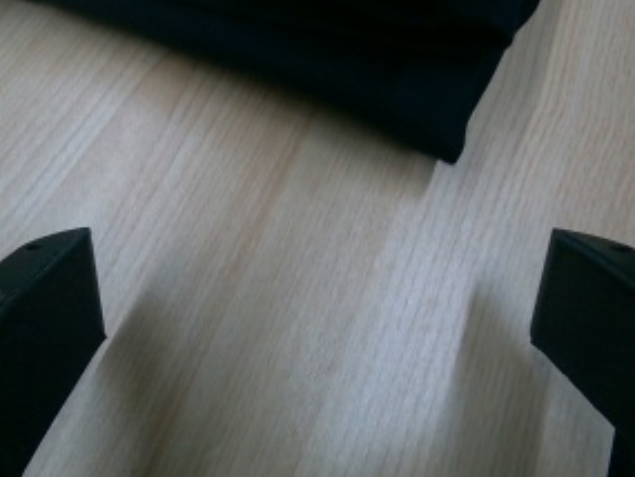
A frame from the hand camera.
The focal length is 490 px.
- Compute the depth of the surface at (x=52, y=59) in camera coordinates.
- Its depth is about 5 inches.
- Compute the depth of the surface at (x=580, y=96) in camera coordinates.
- Its depth is about 5 inches.
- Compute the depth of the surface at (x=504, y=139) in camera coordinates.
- Its depth is about 5 inches.
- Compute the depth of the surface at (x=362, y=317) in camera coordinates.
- Its depth is about 4 inches.
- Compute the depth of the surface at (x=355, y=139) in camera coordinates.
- Its depth is about 5 inches.
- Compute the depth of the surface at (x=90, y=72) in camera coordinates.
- Its depth is about 5 inches.
